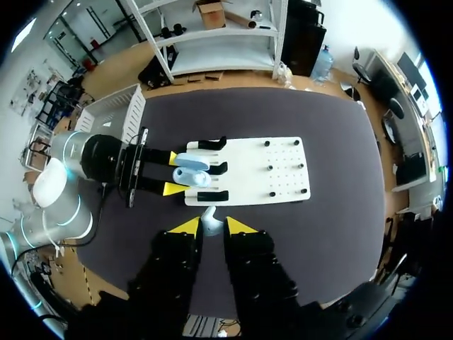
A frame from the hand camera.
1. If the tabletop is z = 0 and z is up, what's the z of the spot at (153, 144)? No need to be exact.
0 cm
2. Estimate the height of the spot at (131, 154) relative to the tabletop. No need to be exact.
16 cm
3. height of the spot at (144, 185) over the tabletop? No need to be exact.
15 cm
